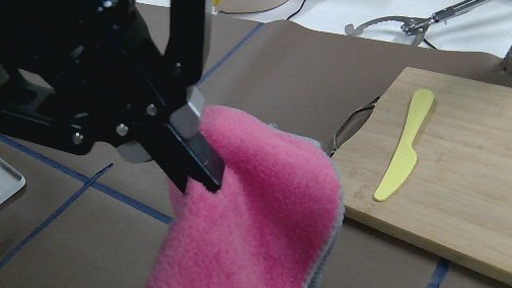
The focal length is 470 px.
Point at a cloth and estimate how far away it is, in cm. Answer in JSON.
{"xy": [236, 276], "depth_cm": 20.9}
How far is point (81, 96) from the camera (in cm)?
18.4
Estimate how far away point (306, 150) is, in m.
0.224
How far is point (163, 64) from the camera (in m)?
0.178
